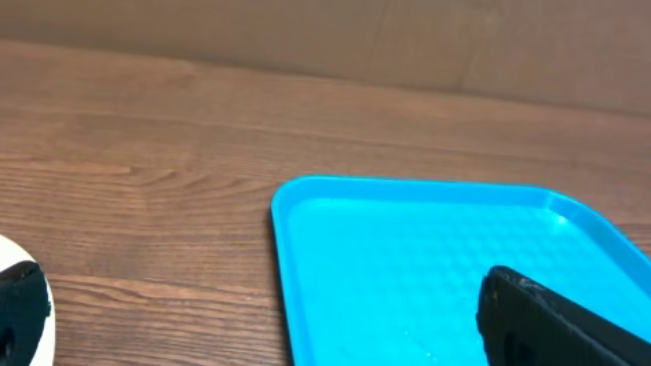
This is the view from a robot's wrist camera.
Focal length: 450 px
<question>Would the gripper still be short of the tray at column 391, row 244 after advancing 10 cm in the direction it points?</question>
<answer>yes</answer>
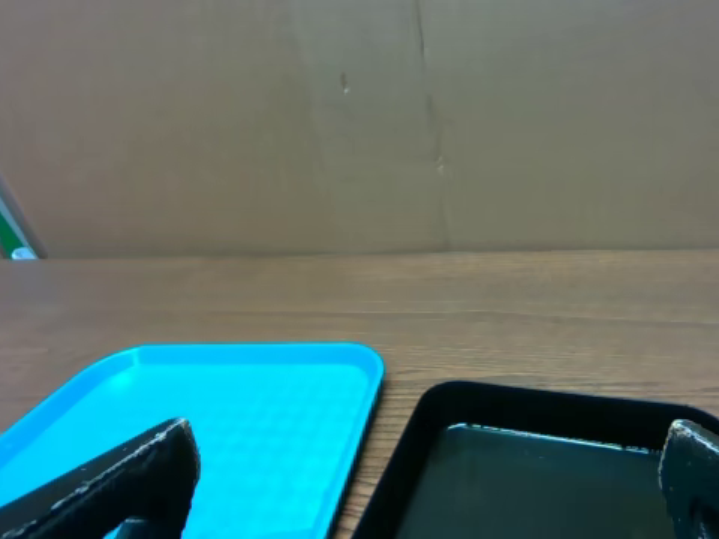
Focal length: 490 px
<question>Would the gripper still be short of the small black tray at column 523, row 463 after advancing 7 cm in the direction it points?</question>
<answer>yes</answer>
